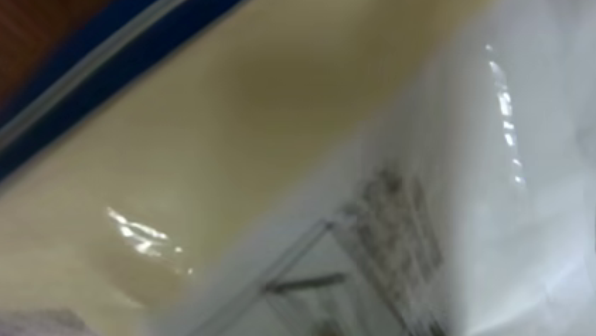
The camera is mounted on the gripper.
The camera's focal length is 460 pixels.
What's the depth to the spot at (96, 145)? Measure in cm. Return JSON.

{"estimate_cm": 7.6}

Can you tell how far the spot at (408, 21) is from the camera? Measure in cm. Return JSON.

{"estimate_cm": 8.6}

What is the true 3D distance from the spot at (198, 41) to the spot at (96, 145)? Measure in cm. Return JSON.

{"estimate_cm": 2.3}

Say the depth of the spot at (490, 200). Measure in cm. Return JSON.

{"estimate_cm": 9.4}

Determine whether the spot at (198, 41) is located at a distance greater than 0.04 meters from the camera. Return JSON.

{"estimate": true}

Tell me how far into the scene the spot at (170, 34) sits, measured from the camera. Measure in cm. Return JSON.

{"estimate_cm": 7.4}

